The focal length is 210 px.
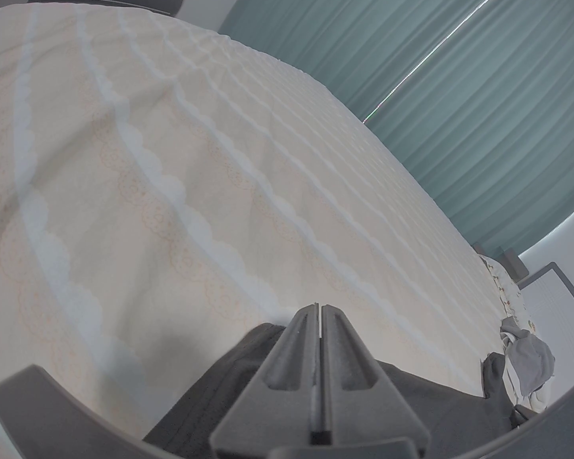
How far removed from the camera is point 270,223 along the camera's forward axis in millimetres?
163

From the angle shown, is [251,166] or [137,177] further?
[251,166]

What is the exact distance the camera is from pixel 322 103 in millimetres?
589

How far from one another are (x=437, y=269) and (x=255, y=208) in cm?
37.3

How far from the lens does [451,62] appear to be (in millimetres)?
799

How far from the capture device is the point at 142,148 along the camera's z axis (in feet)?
0.414

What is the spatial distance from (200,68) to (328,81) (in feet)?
4.577

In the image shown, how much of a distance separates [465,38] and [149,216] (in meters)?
1.796

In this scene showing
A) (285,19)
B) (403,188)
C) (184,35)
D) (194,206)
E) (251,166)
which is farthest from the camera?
(285,19)

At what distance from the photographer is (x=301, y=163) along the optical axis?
0.250 meters

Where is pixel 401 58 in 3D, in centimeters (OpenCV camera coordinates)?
(73.7, -114.2, 95.8)

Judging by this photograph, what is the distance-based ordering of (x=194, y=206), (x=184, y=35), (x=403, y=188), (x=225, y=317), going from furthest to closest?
(x=403, y=188)
(x=184, y=35)
(x=194, y=206)
(x=225, y=317)

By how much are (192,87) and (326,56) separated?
60.00 inches

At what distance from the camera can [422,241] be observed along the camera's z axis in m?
0.370

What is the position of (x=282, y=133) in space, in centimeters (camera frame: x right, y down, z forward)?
(-0.9, -13.3, 27.0)

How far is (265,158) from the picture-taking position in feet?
0.688

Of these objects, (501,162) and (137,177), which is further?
(501,162)

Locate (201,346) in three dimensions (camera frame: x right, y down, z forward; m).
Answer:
(-0.042, 0.056, 0.091)

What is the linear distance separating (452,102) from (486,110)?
0.254 metres

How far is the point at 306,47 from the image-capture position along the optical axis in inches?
47.64

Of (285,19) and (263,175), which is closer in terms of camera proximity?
(263,175)

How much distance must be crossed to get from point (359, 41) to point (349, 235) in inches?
62.96

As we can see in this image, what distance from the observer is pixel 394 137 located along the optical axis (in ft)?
4.027
